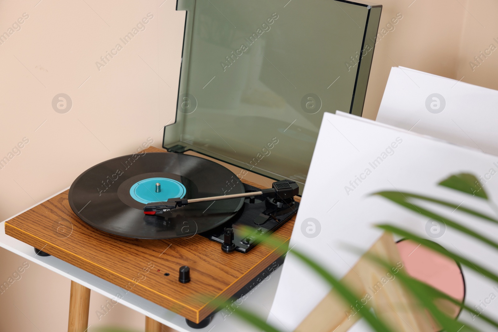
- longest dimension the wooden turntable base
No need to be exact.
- Probably 0.40m.
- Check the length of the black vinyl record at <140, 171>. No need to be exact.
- About 0.31m, I think.
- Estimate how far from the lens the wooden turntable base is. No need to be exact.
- Its depth is about 1.02m.
